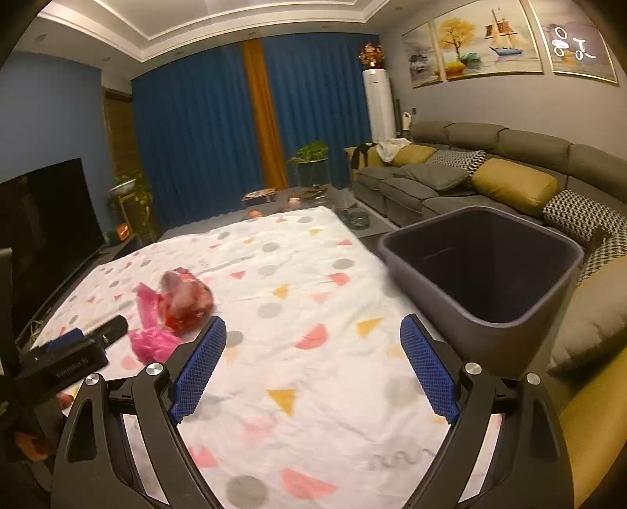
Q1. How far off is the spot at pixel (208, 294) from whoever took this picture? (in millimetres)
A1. about 293 millimetres

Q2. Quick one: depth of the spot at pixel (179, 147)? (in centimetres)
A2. about 264.2 centimetres

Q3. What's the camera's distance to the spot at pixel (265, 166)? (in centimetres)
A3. about 302.6 centimetres

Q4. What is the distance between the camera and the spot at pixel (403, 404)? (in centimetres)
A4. about 16.0 centimetres

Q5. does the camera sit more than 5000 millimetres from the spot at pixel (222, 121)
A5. nope

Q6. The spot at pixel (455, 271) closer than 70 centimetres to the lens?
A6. yep

